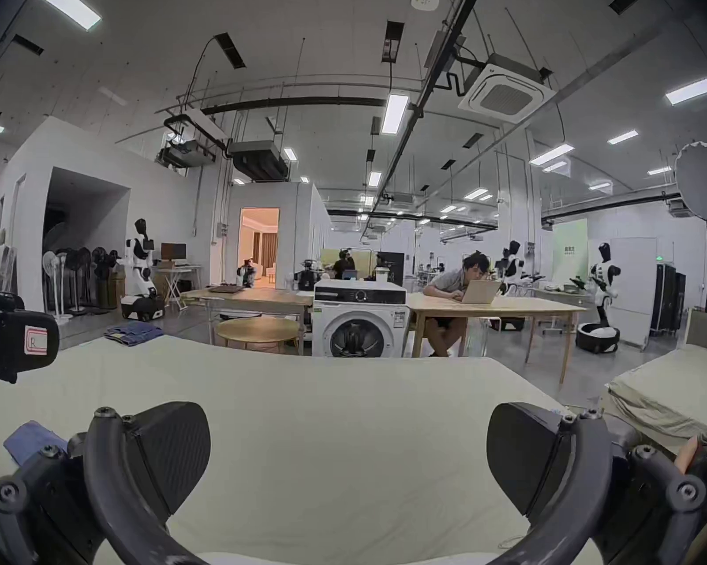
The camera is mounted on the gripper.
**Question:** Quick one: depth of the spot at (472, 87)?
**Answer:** Close to 2.26 m.

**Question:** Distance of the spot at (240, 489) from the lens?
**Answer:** Its depth is about 0.33 m.

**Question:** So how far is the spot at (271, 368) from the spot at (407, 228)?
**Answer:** About 7.75 m, straight-line.

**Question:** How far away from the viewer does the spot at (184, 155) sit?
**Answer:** Estimated at 4.40 m.

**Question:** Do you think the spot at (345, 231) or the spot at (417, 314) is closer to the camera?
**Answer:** The spot at (417, 314) is in front.

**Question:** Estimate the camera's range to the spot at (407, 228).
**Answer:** Looks like 8.07 m.

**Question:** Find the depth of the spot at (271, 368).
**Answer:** The spot at (271, 368) sits about 0.92 m away.

